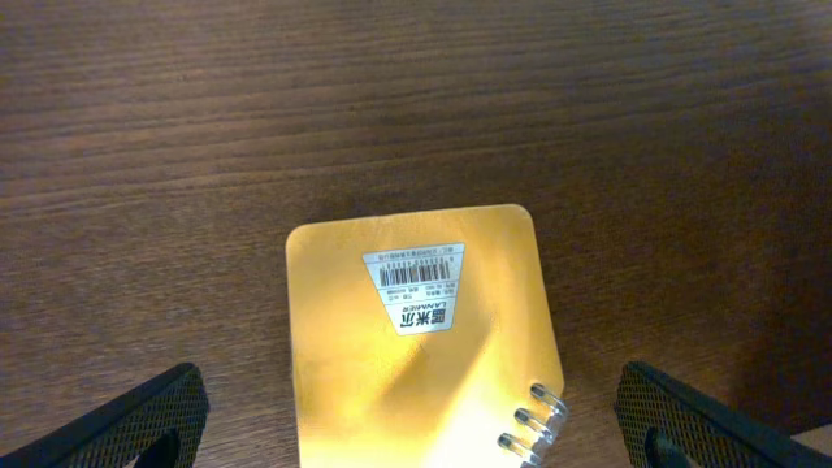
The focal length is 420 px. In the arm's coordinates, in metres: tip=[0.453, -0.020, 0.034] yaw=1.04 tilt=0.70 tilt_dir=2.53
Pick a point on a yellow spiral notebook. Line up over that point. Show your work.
Yellow spiral notebook: at (416, 339)
Going straight down, the gripper lands at: (406, 374)
Error right in the picture: about 0.003 m
Error up in the picture: about 0.010 m
Picture right, in the arm's axes = (cos(yaw), sin(yaw)) = (cos(1.04), sin(1.04)) = (0.506, 0.862)
Picture up, in the arm's axes = (-sin(yaw), cos(yaw)) = (-0.862, 0.506)
Move = error right * picture right + error up * picture up = 0.003 * (0.506, 0.862) + 0.010 * (-0.862, 0.506) = (-0.007, 0.008) m
Target = tip + move = (0.453, -0.020) + (-0.007, 0.008) = (0.446, -0.012) m
Length of the move = sqrt((-0.007)^2 + 0.008^2) = 0.011 m
Lined up already (within 0.02 m)? 0.011 < 0.02, so yes
